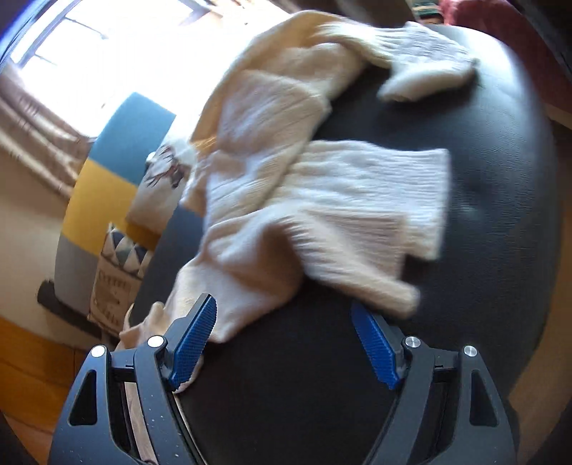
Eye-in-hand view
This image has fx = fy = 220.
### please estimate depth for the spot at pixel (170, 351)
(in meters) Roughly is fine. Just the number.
0.07

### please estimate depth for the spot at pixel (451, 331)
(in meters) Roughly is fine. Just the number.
0.09

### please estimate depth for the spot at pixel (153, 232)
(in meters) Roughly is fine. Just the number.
0.81

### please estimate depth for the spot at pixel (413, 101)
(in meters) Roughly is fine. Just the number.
0.15

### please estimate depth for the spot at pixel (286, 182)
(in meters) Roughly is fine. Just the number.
0.21

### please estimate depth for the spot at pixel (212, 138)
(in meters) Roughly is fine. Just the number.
0.27

